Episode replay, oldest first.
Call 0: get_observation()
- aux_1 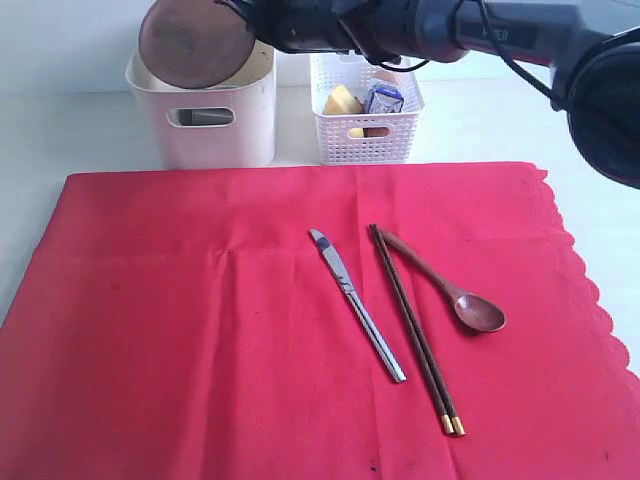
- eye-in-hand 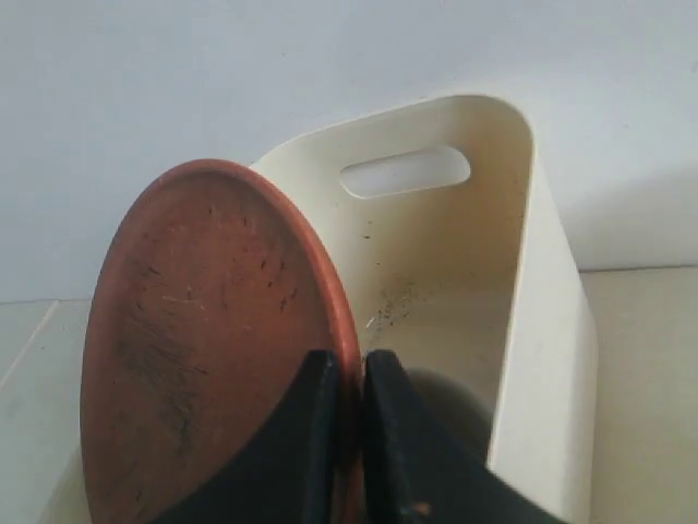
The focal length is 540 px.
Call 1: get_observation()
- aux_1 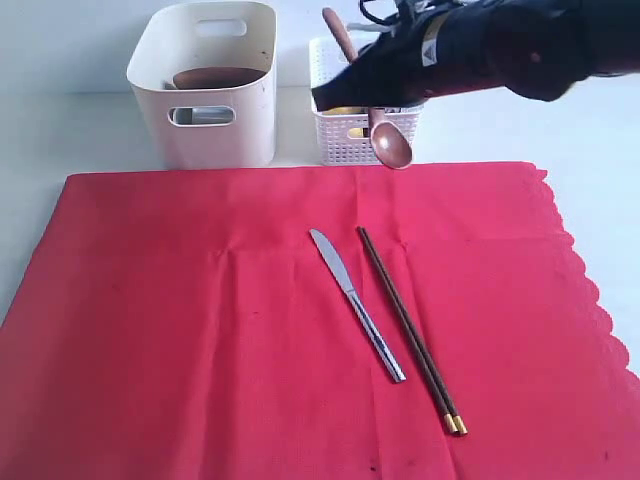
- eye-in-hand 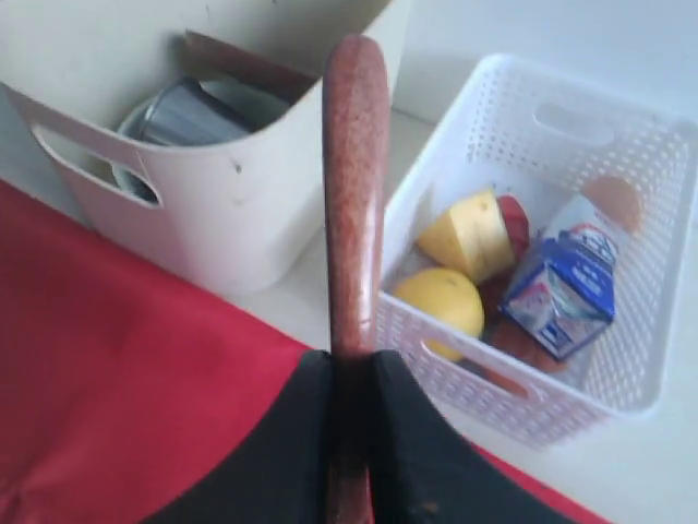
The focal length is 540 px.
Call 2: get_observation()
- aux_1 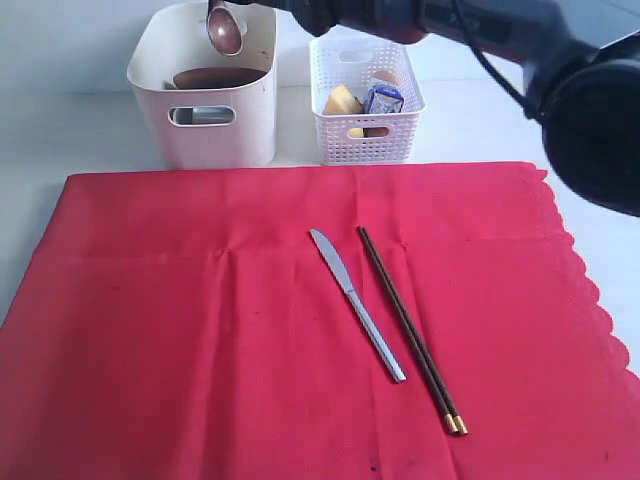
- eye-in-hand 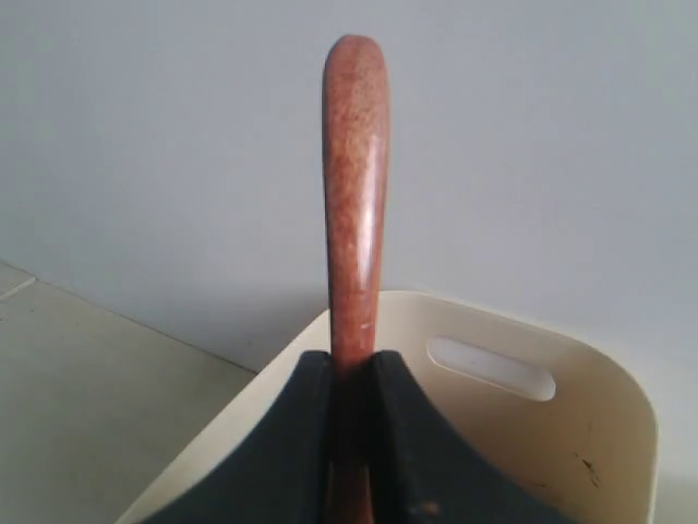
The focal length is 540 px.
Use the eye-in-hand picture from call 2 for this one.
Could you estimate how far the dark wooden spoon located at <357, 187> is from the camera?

Looking through the camera, the dark wooden spoon located at <357, 187> is about 9.0 cm away.

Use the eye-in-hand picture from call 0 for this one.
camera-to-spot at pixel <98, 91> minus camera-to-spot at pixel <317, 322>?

How much farther the spot at pixel <98, 91> is than the spot at pixel <317, 322> from the camera: 19.0 cm.

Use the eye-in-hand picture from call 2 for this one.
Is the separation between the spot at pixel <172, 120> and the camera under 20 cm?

No.

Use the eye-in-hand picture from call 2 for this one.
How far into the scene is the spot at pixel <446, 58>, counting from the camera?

The camera depth at the spot at pixel <446, 58> is 24.4 cm.

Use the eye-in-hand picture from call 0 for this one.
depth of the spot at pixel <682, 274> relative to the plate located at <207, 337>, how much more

Along the optical axis, the spot at pixel <682, 274> lies beyond the plate located at <207, 337> by 12.8 cm.

